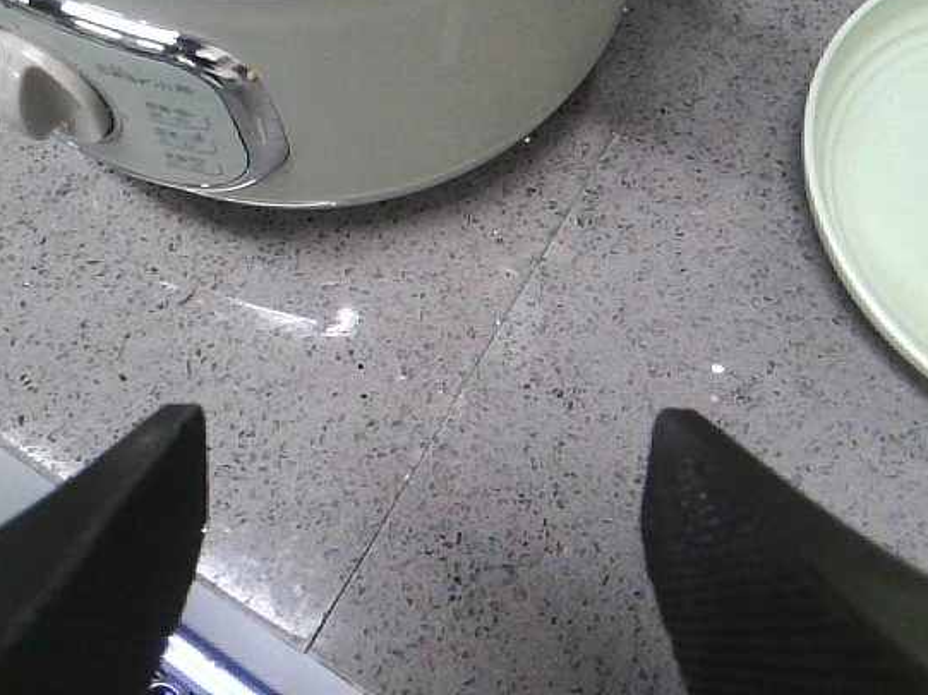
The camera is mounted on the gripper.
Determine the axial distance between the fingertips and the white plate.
about 23.1 centimetres
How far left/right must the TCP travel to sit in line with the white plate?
18.2 centimetres to the right
